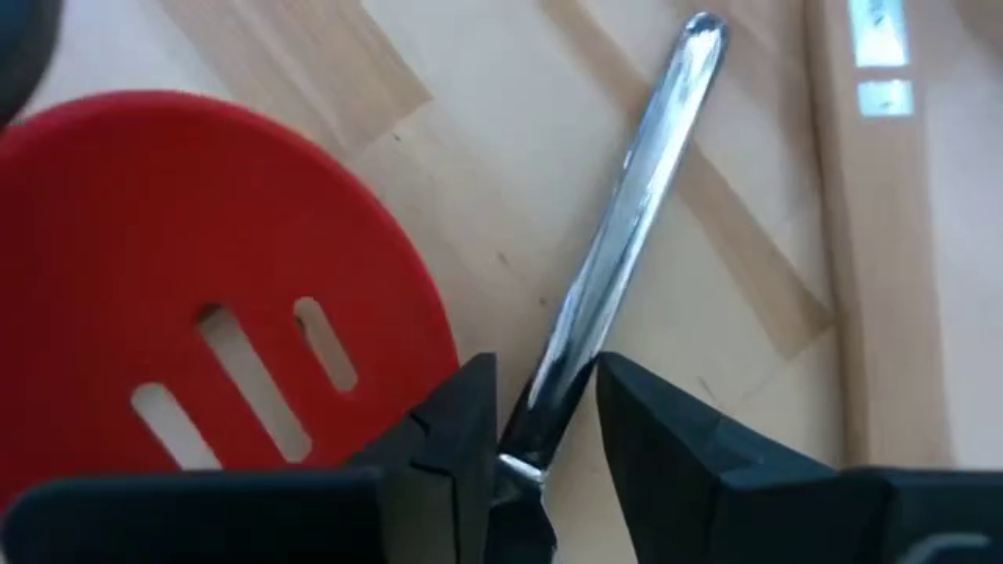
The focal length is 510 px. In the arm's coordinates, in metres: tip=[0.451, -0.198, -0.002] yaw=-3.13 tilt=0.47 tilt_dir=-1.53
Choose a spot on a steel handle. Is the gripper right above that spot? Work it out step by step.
Steel handle: at (552, 394)
Where the gripper would land: (551, 375)
Gap right in the image ≈ 0.000 m
Gap up in the image ≈ -0.004 m
Image right, in the arm's axes = (cos(yaw), sin(yaw)) = (cos(-3.13), sin(-3.13)) = (-1.000, -0.012)
Image up, in the arm's axes = (-sin(yaw), cos(yaw)) = (0.012, -1.000)
Move = gap right × image right + gap up × image up = 0.000 × (-1.000, -0.012) + (-0.004) × (0.012, -1.000) = (0.000, 0.004) m
New position = tip + move = (0.451, -0.198) + (0.000, 0.004) = (0.451, -0.194) m
Distance to move = √(0.000² + 0.004²) = 0.004 m
Lined up (within 0.02 m)? 0.004 < 0.02, so yes
